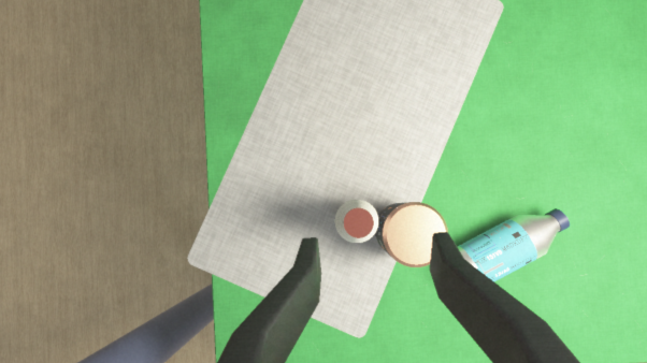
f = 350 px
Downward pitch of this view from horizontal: 85°
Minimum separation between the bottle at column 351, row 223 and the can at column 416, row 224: 0.7 cm
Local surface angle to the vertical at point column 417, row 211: 88°
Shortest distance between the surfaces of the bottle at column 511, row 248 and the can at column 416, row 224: 3.1 cm
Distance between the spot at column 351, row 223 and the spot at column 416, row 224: 8.6 cm
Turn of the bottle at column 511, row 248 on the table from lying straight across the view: 27°
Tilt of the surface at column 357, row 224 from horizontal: 0°
